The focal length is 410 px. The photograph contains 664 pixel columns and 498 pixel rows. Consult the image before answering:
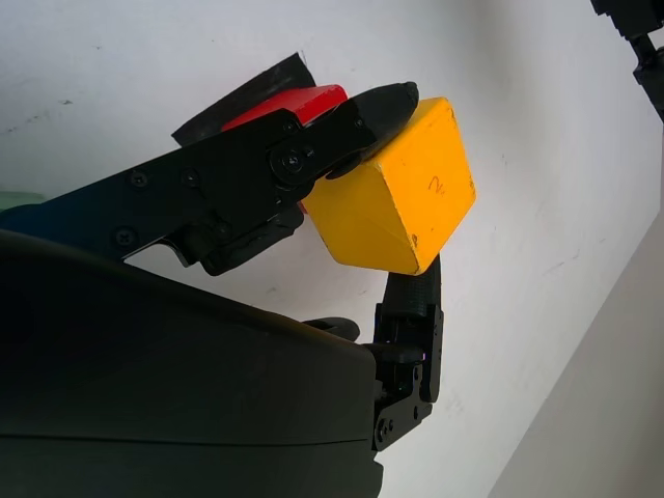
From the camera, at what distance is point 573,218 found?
547 mm

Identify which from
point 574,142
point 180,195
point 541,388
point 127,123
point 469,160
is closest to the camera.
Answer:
point 180,195

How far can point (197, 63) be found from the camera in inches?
7.70

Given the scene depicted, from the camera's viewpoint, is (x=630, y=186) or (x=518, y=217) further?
(x=630, y=186)

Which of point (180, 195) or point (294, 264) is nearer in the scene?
point (180, 195)

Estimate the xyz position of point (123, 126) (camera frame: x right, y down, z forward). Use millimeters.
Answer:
(-97, -55, 181)

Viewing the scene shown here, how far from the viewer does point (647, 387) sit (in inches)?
24.65

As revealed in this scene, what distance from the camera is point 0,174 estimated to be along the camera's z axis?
0.156m

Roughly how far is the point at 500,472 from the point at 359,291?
0.457 meters

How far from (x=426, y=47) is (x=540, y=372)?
0.504m

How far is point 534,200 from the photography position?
0.462 metres

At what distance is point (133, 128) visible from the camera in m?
0.183

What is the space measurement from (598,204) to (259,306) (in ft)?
1.850

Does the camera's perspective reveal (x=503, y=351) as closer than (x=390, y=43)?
No

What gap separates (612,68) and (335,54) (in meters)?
0.459

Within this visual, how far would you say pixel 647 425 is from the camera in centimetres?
59.6

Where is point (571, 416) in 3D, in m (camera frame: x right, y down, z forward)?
(0.354, 0.256, 0.621)

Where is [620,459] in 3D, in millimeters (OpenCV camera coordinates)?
(400, 299, 577)

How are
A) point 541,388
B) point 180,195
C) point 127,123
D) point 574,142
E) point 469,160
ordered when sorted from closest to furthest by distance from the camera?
point 180,195, point 127,123, point 469,160, point 574,142, point 541,388

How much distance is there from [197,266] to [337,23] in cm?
16.4

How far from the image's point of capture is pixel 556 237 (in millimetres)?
524

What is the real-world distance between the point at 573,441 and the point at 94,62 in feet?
2.363

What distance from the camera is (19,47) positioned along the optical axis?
15.2 centimetres
